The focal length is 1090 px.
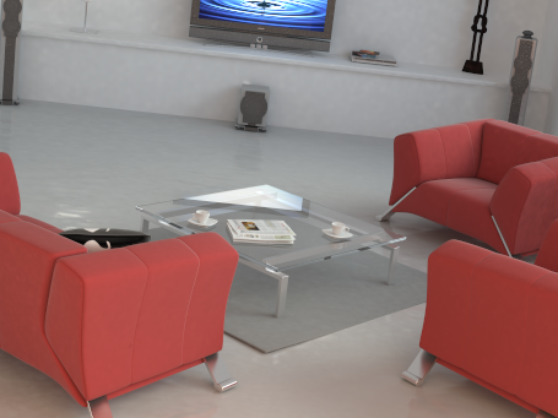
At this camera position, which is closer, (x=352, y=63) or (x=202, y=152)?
(x=202, y=152)

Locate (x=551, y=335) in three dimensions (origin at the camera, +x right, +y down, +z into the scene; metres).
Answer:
(1.16, 0.53, 4.66)

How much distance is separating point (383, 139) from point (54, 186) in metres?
3.71

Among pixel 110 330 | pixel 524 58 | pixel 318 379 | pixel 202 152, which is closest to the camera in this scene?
pixel 110 330

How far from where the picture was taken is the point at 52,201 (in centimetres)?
722

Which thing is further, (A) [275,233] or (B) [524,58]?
(B) [524,58]

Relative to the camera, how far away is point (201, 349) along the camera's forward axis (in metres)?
4.85

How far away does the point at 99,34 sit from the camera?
10107 millimetres

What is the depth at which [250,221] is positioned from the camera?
6.23 metres

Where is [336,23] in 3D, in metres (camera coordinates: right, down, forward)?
(0.56, -1.81, 10.55)

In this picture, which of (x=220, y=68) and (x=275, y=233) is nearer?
(x=275, y=233)

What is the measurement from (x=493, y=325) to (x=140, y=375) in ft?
5.19

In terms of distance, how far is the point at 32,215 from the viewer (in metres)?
6.91

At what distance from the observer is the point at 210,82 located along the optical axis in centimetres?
1009

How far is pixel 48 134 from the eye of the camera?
29.3 ft

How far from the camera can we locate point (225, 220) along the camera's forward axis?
6.30 m

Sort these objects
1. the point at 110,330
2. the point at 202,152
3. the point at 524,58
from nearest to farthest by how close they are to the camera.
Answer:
the point at 110,330
the point at 202,152
the point at 524,58

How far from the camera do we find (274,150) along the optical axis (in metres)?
9.30

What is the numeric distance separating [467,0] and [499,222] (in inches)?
168

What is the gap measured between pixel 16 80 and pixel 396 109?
3509 millimetres

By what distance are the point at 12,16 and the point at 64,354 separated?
5862mm

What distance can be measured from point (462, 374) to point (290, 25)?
19.1ft

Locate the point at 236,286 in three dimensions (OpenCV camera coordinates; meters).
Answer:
(-0.24, 0.43, 6.11)
